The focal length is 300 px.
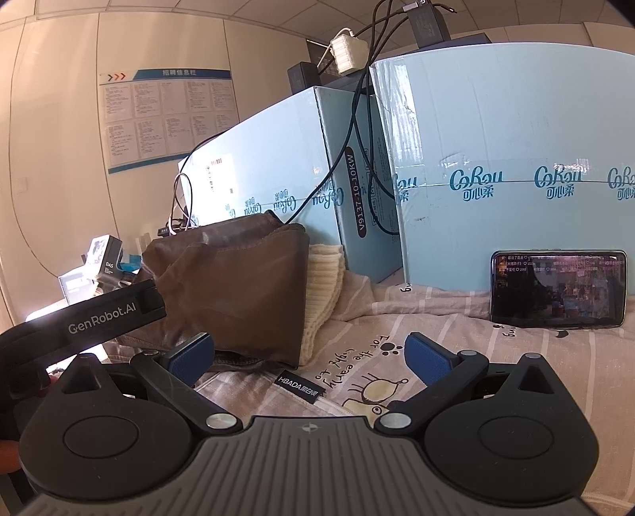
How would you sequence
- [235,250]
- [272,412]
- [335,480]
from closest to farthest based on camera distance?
[335,480] → [272,412] → [235,250]

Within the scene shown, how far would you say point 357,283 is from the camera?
1.138ft

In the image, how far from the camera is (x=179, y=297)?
28.8cm

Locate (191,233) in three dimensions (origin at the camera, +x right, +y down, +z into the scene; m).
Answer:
(-0.167, -0.045, 0.404)

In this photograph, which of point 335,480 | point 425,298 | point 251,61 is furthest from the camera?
point 251,61

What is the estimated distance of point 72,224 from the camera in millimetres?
1389

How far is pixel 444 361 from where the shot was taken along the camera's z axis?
91mm

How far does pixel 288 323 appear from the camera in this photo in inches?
9.67

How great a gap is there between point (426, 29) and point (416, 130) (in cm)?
16.1

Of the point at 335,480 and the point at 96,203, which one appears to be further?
the point at 96,203

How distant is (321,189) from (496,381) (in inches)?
12.24

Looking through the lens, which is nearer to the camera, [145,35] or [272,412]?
[272,412]

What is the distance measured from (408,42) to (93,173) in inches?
153.56

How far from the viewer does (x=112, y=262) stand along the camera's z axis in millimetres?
428

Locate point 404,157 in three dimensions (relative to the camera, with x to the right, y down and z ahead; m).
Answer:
(0.095, -0.105, 0.267)

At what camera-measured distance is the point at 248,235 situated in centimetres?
37.6

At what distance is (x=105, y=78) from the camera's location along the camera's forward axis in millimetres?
1383

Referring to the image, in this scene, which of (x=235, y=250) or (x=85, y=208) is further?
(x=85, y=208)

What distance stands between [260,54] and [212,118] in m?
0.941

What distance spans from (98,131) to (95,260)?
1665mm

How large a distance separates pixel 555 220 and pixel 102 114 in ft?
7.347

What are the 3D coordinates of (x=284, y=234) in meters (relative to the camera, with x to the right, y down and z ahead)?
(-0.026, -0.036, 0.342)

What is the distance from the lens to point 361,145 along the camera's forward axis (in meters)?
0.358
